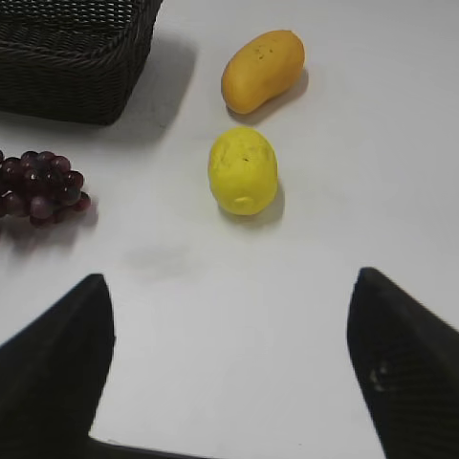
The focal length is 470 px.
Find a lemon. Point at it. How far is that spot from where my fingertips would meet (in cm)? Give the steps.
Where the fingertips would meet: at (233, 310), depth ≈ 12.1 cm
Lemon: at (243, 171), depth ≈ 36.9 cm
Ahead = object depth - fingertip depth = 36.9 - 12.1 = 24.8 cm
Right of the fingertips ≈ 0.5 cm
Down from the fingertips ≈ -5.7 cm
Total distance = √(ahead² + right² + down²) = √(24.8² + 0.5² + (-5.7)²) = 25.5 cm
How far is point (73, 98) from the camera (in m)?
0.446
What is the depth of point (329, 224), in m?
0.407
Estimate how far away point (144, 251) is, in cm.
40.3
